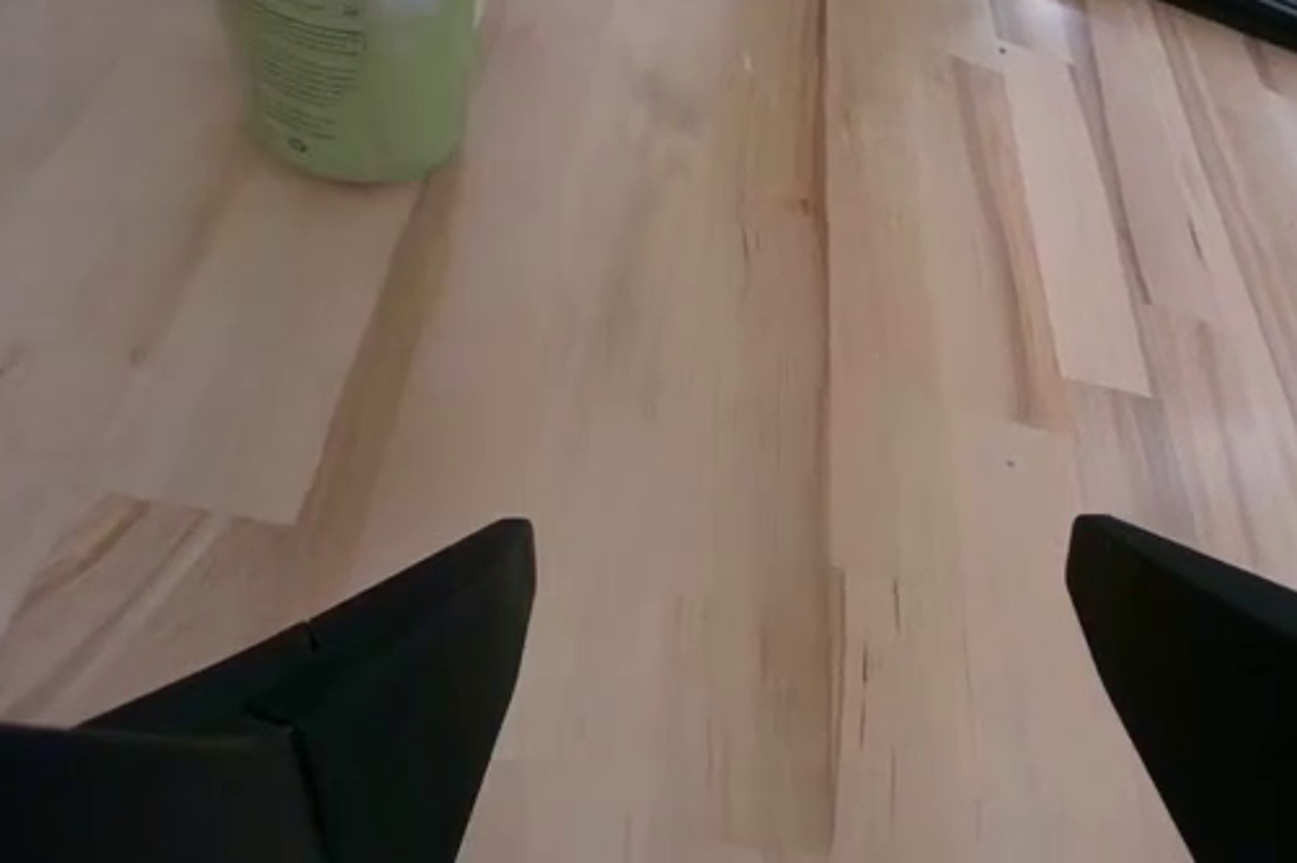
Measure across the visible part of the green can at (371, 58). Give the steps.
Actual size ≈ 6.1 cm
Opposite edges: (233, 58), (468, 58)
Apparent size = 468 − 233 = 235 px
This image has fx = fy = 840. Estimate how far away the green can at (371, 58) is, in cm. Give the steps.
Depth = focal length × actual size ÷ apparent size = 840 × 6.1 ÷ 235 = 21.8 cm
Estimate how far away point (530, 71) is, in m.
0.302
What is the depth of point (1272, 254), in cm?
39.8
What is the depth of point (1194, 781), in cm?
8.3
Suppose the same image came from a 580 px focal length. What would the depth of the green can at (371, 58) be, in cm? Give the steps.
Depth = focal length × actual size ÷ apparent size = 580 × 6.1 ÷ 235 = 15.1 cm
